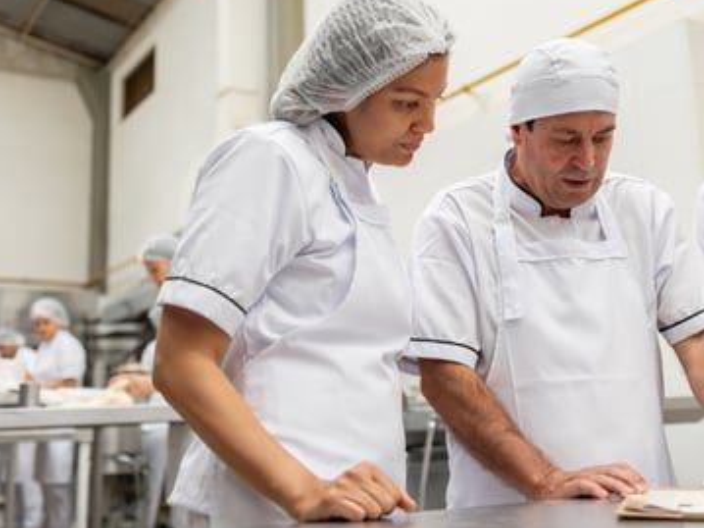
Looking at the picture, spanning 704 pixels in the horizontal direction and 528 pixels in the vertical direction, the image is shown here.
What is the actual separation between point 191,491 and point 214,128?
546 centimetres

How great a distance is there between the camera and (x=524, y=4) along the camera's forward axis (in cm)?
381

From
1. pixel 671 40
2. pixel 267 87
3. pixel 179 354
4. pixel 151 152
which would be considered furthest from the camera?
pixel 151 152

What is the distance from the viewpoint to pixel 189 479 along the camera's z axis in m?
1.03

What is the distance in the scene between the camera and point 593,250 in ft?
4.48

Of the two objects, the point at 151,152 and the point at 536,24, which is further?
the point at 151,152

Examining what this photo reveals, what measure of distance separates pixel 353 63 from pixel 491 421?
54 cm

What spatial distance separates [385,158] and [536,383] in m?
0.44

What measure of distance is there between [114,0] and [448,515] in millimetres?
7742

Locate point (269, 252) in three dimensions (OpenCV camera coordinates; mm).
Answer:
(-87, -12, 953)

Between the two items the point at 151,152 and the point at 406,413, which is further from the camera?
the point at 151,152

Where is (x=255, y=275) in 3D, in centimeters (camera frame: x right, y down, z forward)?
(-10, 1, 94)

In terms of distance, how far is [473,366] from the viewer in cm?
133

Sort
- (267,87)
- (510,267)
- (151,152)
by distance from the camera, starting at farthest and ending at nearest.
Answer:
(151,152) → (267,87) → (510,267)

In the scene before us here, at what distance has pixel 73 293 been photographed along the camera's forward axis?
26.4ft

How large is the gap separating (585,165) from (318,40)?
475mm

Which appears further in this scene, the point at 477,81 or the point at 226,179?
the point at 477,81

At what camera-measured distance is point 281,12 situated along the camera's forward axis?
575 cm

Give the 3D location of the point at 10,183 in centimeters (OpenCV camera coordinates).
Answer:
(-325, -77, 874)

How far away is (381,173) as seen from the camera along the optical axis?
16.1 feet

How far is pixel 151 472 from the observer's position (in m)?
4.51

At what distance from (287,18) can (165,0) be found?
7.44 feet

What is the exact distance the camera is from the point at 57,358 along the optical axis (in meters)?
5.48
